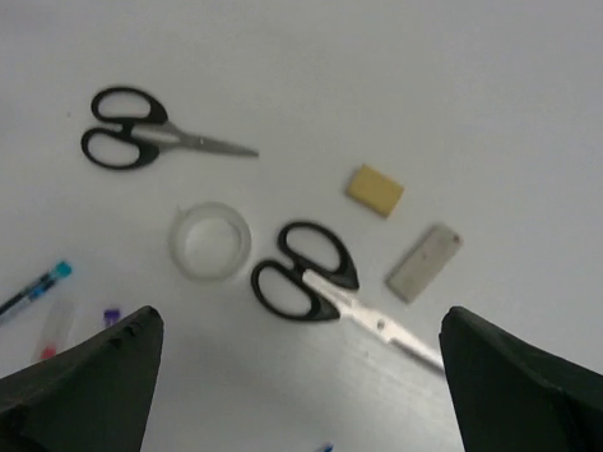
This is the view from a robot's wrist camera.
**Question:** If you covered the half of the photo that does show the tape roll, which half would stay visible, right or left?
**Answer:** Right

**Question:** A tool is carried from the tape roll straight over to the beige eraser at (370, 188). Does it head right or left in the picture?
**Answer:** Right

